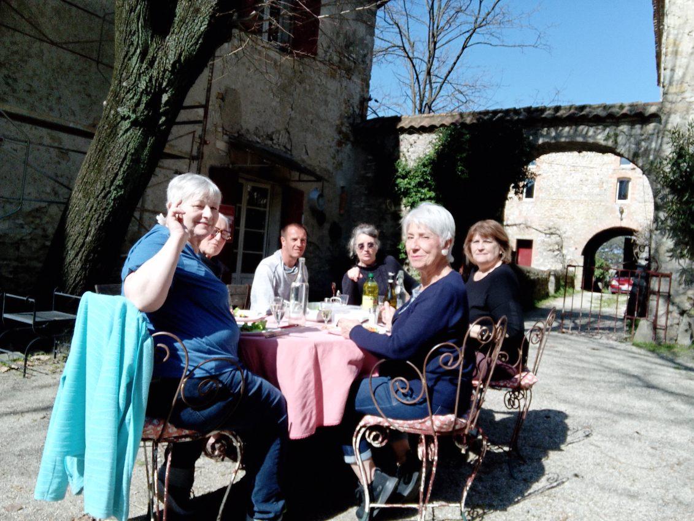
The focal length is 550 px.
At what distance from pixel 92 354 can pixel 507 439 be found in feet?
9.72

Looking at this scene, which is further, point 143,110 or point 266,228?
point 266,228

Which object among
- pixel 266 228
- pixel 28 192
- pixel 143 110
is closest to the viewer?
pixel 143 110

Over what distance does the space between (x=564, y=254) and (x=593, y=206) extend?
8.51 feet

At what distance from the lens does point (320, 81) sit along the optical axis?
34.6 feet

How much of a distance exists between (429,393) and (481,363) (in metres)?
0.80

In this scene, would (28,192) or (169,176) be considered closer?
(28,192)

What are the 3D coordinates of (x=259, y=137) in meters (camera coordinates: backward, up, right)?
(-9.25, 2.07, -1.47)

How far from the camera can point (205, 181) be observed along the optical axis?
2.18 meters

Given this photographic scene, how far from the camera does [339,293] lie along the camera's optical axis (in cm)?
420

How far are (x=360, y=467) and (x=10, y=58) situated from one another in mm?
5940

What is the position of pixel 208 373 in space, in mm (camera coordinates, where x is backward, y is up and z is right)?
(-1991, -412, -504)

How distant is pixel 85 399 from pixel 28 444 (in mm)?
1694

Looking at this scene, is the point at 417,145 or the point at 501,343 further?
the point at 417,145

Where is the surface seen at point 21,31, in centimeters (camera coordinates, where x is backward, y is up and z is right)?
(-596, 249, -354)

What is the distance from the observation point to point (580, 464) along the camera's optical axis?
3439mm

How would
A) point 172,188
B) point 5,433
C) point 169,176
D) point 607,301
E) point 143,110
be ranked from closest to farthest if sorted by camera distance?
1. point 172,188
2. point 5,433
3. point 143,110
4. point 169,176
5. point 607,301

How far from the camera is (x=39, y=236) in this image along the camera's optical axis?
20.9 feet

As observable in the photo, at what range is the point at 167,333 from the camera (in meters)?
1.85

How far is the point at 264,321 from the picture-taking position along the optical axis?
272 centimetres

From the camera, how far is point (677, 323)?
8.58m

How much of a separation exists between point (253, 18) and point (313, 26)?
13.8 feet

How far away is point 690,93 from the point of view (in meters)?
8.55
